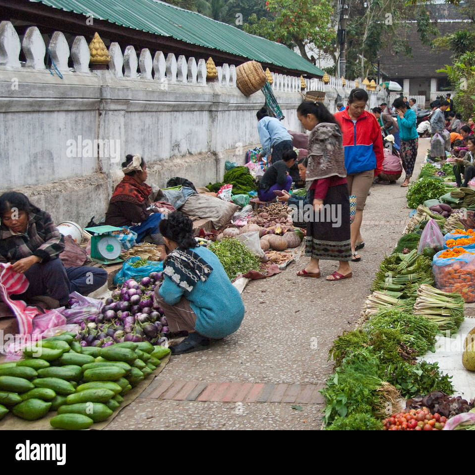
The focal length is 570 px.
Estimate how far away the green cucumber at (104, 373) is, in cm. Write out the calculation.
Opposite edges: (83, 374), (125, 373)
Real size: about 29.8 cm
Apparent size = sqrt((125 - 83)^2 + (374 - 373)^2) = 42 px
Distance = focal length * real size / apparent size = 570 * 29.8 / 42 = 404.4 cm
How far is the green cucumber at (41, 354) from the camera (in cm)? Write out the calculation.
Opposite edges: (23, 351), (61, 355)
Real size: about 28.4 cm
Apparent size = sqrt((61 - 23)^2 + (355 - 351)^2) = 38 px
Distance = focal length * real size / apparent size = 570 * 28.4 / 38 = 426.0 cm
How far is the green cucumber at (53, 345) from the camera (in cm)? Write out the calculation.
Opposite edges: (38, 342), (70, 348)
Real size: about 24.8 cm
Apparent size = sqrt((70 - 38)^2 + (348 - 342)^2) = 33 px
Distance = focal length * real size / apparent size = 570 * 24.8 / 33 = 428.4 cm
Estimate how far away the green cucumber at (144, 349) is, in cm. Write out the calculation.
Opposite edges: (135, 350), (154, 350)
Real size: about 15.0 cm
Apparent size = 154 - 135 = 19 px
Distance = focal length * real size / apparent size = 570 * 15.0 / 19 = 450.0 cm
